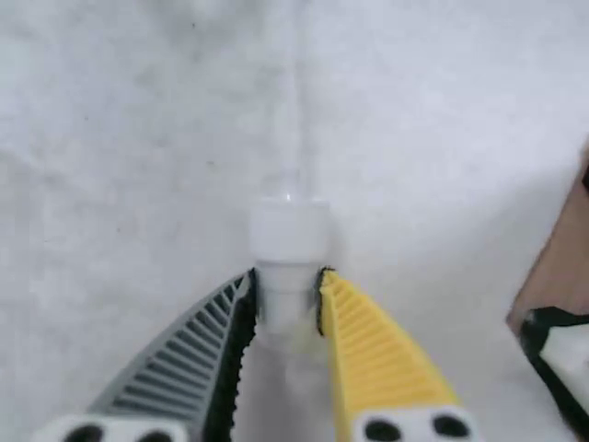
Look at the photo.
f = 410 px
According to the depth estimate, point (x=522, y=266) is 126 millimeters from the camera.
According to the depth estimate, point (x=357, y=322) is 104 millimeters from the camera.
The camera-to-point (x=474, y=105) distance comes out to 127 millimeters.
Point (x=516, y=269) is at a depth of 126 millimeters.
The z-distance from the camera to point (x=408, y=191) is 128 millimeters.
